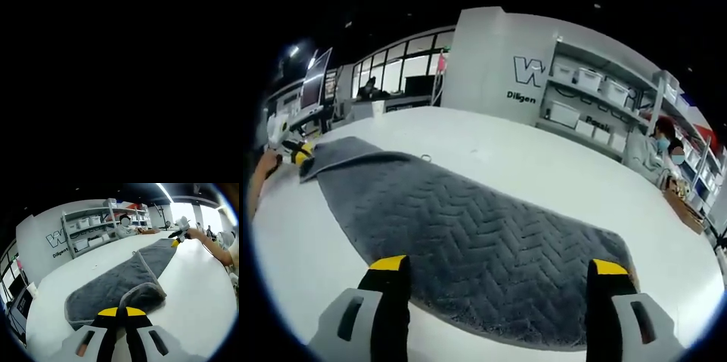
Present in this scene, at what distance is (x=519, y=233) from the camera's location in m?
0.173

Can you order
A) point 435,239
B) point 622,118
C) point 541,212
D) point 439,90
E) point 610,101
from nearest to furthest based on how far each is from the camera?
point 435,239 → point 541,212 → point 610,101 → point 622,118 → point 439,90

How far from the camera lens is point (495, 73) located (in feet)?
6.821

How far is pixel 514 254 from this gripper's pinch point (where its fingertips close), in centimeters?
2.4

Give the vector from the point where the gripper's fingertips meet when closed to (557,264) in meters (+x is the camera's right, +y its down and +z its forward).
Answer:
(0.056, 0.024, 0.016)

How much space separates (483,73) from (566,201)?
2.673 m

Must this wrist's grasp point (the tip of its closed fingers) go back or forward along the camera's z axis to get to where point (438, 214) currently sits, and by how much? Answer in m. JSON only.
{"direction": "forward", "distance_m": 0.045}

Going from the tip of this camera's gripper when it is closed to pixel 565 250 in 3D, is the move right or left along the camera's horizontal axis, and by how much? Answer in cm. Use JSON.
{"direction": "right", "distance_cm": 7.2}

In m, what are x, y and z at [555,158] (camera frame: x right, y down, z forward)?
(0.188, -0.089, 0.454)

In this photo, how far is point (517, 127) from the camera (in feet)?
2.420

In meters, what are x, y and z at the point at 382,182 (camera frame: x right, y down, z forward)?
(-0.164, -0.009, 0.196)

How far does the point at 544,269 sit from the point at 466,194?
133 millimetres

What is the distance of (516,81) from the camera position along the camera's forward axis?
208.5 cm

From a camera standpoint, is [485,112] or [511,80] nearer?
[511,80]

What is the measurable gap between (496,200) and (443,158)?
0.167 m

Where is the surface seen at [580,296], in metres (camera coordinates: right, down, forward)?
(0.083, 0.104, 0.111)

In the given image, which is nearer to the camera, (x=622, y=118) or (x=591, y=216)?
(x=591, y=216)

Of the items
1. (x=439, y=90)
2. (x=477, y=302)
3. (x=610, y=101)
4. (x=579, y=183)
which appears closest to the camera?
(x=477, y=302)

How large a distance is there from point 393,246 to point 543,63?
2.708 m

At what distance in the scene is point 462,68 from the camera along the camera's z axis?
210.6 cm

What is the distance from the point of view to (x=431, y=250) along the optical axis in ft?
0.436

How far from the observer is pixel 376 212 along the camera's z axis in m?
0.150

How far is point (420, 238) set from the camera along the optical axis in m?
0.141

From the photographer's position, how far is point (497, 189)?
258mm

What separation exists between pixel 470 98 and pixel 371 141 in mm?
2481

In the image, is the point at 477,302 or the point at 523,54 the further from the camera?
the point at 523,54

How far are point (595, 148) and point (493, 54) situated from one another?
2180mm
